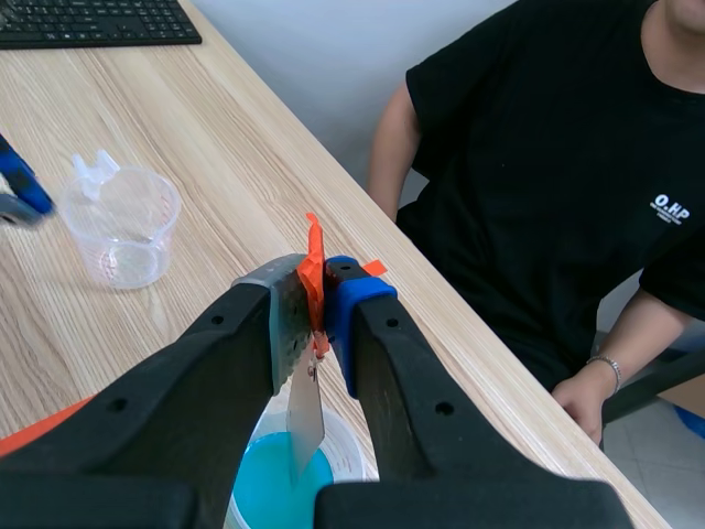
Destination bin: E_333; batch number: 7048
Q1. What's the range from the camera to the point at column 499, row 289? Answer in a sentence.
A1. Along the camera's viewing axis, the point at column 499, row 289 is 26.9 in out.

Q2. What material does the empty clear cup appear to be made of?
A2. The empty cup appears to be made of transparent plastic.

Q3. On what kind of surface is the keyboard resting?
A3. The keyboard is resting on a light-coloured desk with a wood-grain finish.

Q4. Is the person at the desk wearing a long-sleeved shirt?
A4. No, the sleeves are short.

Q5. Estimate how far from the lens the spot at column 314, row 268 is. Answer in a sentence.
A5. The camera is separated from the spot at column 314, row 268 by 4.7 in.

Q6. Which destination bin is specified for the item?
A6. The specified destination bin is E_333.

